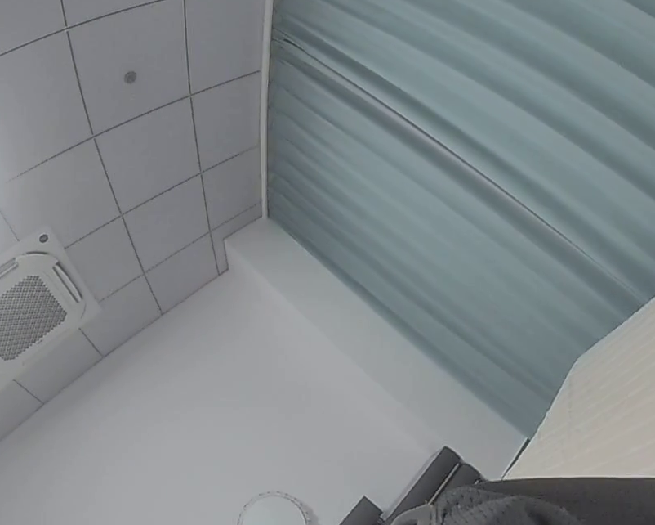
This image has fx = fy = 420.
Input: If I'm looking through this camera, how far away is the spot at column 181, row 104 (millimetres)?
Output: Somewhere near 2464 mm.
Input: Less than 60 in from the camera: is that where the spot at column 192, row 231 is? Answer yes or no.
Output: no
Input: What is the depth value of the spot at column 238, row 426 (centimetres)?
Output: I'd estimate 311.0 cm.
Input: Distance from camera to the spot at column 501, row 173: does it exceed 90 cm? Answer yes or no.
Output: yes
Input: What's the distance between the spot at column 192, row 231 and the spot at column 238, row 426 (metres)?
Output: Straight line: 1.495 m.
